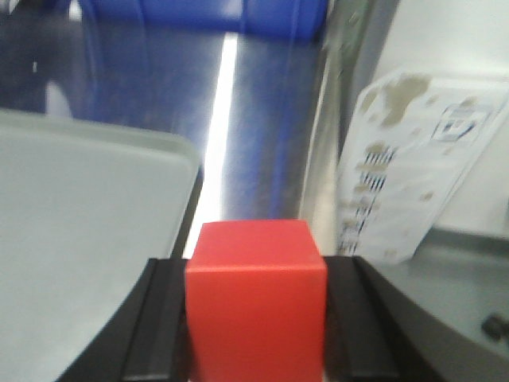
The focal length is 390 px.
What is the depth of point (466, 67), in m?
0.714
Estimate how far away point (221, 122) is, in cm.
39.8
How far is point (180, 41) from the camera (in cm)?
48.0
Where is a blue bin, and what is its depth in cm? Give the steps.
Position in the image: (283, 19)
Edge pixels: (120, 19), (323, 19)
Apparent size = 323 − 120 = 203 px
True size ≈ 25.6 cm
Distance from the camera = focal length × true size / apparent size = 390 × 25.6 / 203 = 49.2 cm
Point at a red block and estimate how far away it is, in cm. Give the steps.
Position in the image: (257, 272)
Edge pixels: (186, 301), (324, 301)
Apparent size = 324 − 186 = 138 px
True size ≈ 3.2 cm
Distance from the camera = focal length × true size / apparent size = 390 × 3.2 / 138 = 9.0 cm
